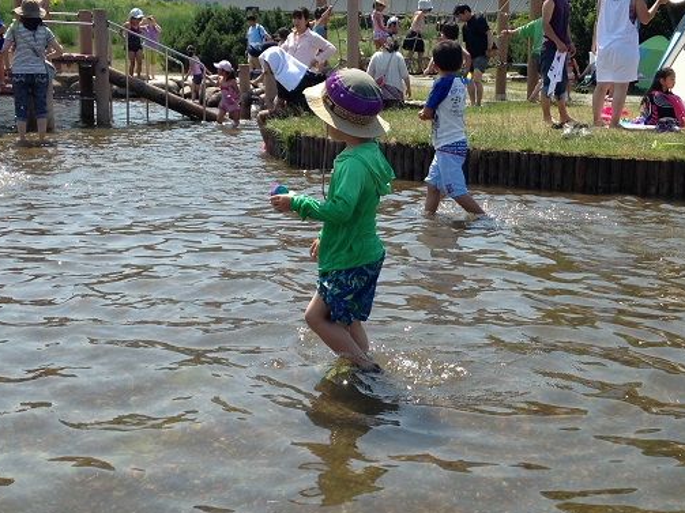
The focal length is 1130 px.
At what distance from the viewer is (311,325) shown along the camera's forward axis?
5.93 m

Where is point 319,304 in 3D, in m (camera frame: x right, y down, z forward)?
(-0.12, 0.25, 5.91)

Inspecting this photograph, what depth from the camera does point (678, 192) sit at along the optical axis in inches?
457

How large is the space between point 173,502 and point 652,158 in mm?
8438

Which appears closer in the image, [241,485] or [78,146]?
[241,485]

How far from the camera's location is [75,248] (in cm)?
901

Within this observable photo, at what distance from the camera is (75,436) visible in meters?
5.13

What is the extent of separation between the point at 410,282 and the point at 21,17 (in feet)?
32.5

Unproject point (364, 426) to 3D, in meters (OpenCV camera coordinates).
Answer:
(0.10, 0.80, 5.33)

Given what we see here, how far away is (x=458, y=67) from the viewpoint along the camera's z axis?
381 inches

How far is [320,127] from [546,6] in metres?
3.14

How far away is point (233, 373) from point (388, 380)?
82 centimetres

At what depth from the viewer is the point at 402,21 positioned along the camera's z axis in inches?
1379

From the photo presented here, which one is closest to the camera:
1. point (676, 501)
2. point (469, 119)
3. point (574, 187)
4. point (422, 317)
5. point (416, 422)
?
point (676, 501)

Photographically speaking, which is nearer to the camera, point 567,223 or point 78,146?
point 567,223

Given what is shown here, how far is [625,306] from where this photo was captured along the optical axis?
734 cm

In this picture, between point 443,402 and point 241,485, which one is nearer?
point 241,485

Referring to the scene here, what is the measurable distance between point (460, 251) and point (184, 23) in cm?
3255

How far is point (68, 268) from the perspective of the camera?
828 cm

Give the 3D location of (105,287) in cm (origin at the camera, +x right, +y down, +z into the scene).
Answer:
(-162, 21, 772)

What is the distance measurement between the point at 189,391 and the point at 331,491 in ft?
4.47

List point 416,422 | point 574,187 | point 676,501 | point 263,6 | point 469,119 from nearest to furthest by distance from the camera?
point 676,501
point 416,422
point 574,187
point 469,119
point 263,6

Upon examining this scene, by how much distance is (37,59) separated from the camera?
16.3 meters
